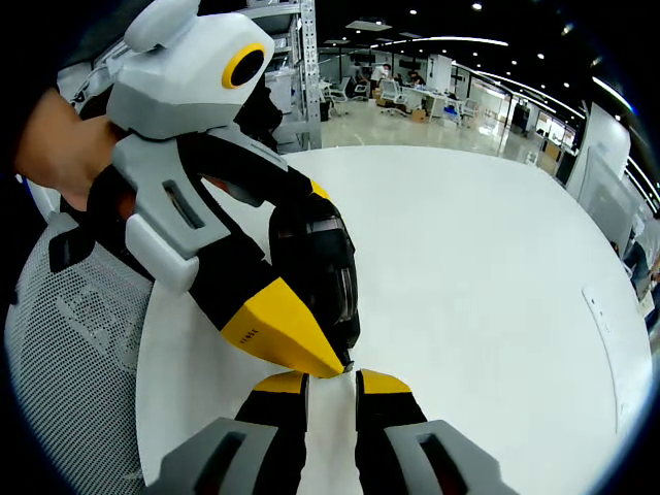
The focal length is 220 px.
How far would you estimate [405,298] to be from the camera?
0.17 metres

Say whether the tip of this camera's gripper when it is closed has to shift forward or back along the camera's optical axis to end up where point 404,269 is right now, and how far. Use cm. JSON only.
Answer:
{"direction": "forward", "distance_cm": 6.7}

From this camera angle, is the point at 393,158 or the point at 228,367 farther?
the point at 393,158

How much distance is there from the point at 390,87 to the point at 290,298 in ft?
16.30

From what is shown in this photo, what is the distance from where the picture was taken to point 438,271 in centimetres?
18.9

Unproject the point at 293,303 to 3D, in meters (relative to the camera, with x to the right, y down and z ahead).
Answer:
(-0.015, 0.015, 0.079)

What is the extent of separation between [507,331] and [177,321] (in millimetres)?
308

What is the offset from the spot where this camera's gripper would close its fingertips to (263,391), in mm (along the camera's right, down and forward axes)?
(-34, -6, -47)

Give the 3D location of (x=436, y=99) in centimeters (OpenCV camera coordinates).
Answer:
(194.7, -305.2, 290.3)

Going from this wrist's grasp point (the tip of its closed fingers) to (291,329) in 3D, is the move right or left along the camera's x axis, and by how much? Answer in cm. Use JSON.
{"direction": "left", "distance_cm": 1.9}

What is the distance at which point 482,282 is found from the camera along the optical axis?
0.18 metres

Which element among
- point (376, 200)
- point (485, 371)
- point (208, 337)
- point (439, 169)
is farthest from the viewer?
point (439, 169)

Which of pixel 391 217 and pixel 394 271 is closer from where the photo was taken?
pixel 394 271

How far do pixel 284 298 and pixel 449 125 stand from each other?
15.467ft

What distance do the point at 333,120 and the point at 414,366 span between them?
153.35 inches

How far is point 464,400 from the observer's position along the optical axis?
0.12m

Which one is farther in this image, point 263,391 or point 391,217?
point 391,217

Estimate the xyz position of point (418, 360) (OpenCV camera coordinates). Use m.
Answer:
(0.063, 0.073, 0.141)

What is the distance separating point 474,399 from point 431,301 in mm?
93

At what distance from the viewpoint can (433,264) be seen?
0.19 metres

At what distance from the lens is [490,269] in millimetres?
186

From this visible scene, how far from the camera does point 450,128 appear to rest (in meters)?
3.10

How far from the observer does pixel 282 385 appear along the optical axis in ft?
0.28

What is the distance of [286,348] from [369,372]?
0.04m

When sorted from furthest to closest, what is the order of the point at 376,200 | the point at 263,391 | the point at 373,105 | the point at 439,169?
the point at 373,105
the point at 439,169
the point at 376,200
the point at 263,391

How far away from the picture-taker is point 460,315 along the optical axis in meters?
0.16

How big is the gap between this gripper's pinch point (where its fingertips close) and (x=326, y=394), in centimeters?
3.1
